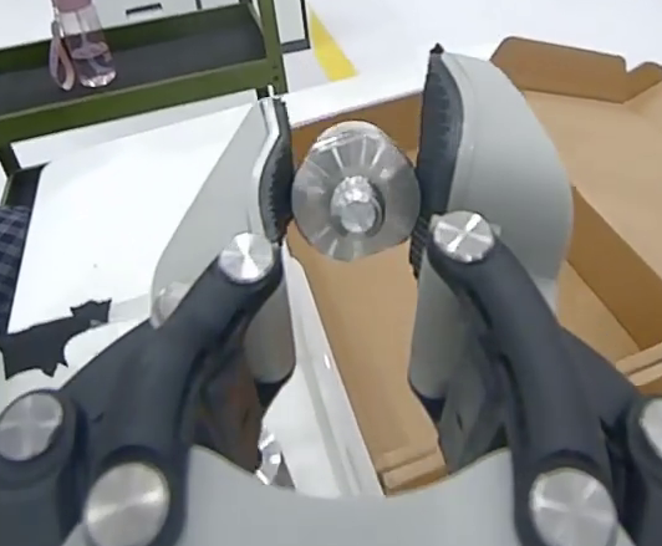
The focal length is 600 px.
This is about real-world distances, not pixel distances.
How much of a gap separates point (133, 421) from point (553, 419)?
0.047 metres

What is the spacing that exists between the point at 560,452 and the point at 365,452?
242 mm

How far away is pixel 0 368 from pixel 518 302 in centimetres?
37.6

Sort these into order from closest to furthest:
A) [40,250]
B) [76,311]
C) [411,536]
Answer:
1. [411,536]
2. [76,311]
3. [40,250]

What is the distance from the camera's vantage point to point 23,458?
76mm

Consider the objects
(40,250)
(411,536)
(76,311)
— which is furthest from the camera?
(40,250)

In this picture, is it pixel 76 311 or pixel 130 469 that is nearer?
pixel 130 469

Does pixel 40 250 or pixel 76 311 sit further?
pixel 40 250

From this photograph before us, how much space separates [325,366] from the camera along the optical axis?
0.342m

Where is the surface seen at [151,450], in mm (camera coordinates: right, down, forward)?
(-19, 18, 71)

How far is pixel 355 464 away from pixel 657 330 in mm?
220

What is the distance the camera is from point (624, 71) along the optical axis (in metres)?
0.598

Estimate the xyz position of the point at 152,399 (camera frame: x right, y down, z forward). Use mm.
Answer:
(-21, 14, 77)

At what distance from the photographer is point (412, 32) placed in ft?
6.913

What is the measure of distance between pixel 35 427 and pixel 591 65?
0.632 m

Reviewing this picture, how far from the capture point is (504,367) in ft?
0.261

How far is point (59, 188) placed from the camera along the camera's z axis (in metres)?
0.655

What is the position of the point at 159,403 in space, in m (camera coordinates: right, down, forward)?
(-0.020, 0.014, 0.076)

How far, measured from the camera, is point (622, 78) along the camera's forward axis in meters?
0.604

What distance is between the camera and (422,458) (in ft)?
1.080

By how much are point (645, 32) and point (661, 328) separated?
6.539 feet

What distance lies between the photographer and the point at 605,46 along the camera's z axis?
6.168ft
